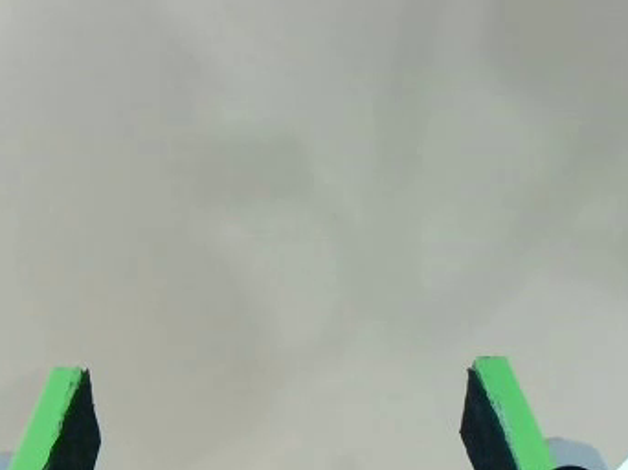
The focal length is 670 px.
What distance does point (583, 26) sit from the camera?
0.30 metres

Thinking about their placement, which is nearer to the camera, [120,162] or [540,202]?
[120,162]

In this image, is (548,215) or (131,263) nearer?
(131,263)

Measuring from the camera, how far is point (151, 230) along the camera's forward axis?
0.948 ft

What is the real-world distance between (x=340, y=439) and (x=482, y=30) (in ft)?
0.67

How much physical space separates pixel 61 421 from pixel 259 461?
0.20 meters

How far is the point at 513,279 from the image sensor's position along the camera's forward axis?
0.31m

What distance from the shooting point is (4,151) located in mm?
279

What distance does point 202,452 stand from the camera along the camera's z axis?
11.76 inches

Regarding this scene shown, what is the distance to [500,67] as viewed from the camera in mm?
302

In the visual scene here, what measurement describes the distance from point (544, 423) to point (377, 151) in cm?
16.1

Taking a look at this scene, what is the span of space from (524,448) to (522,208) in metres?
0.21

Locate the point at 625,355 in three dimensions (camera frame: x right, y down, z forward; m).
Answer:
(0.163, 0.064, 0.320)

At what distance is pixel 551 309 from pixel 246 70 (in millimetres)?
185

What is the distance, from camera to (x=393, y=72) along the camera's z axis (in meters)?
0.30

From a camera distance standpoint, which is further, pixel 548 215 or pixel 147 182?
pixel 548 215

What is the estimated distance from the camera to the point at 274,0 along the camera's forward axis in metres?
0.29

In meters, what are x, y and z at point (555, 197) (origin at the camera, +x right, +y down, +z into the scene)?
(0.117, -0.017, 0.309)

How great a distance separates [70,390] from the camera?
0.419 ft

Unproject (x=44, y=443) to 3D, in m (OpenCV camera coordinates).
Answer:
(-0.049, 0.039, 0.112)

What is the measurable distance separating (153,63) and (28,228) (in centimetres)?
9.4
